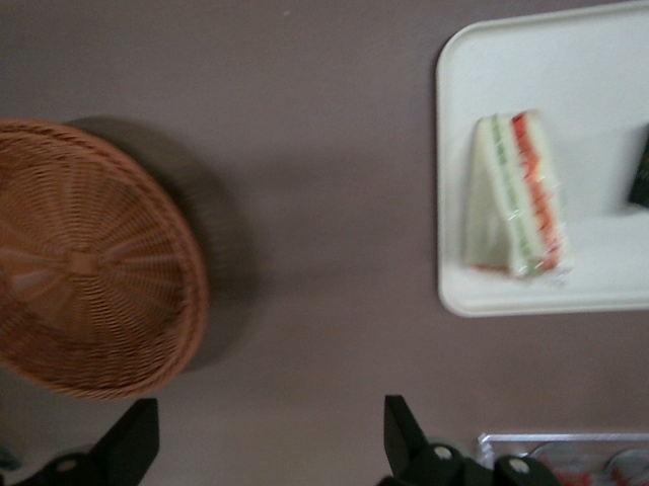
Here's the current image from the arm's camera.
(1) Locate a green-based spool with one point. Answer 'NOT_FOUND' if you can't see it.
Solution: NOT_FOUND
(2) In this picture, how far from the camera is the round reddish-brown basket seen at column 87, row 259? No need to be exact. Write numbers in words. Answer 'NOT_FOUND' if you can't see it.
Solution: Four hundred twenty-six millimetres
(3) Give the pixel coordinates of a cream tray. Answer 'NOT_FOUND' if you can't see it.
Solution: column 568, row 60
